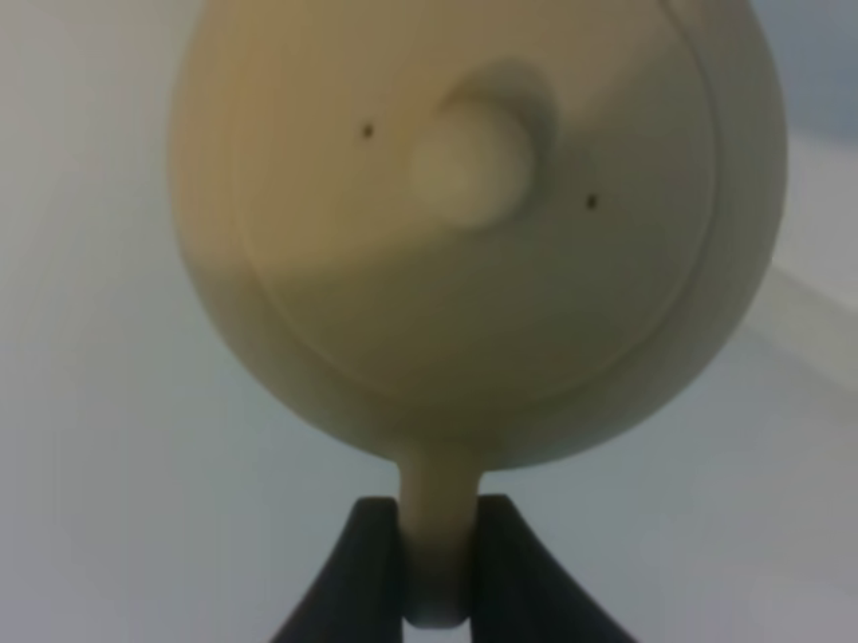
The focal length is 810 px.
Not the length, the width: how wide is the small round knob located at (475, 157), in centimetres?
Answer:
1.3 centimetres.
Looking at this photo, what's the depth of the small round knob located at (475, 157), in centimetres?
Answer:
8.9 centimetres.
